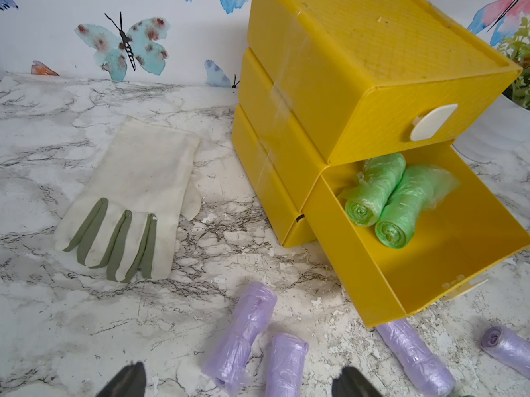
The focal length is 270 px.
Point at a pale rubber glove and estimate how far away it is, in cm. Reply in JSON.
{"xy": [119, 221], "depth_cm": 34.8}
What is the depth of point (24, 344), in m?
0.274
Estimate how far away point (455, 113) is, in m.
0.257
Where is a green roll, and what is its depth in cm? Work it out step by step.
Pixel: (383, 171)
Endpoints: (358, 174), (389, 197)
Size in pixels = sqrt((389 - 358)**2 + (197 - 174)**2) = 39 px
Real size ~ 4.0 cm
Depth = focal length * real size / size in pixels = 270 * 4.0 / 39 = 27.7 cm
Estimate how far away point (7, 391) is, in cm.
25.4
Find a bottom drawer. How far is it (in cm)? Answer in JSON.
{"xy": [468, 234], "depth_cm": 32.0}
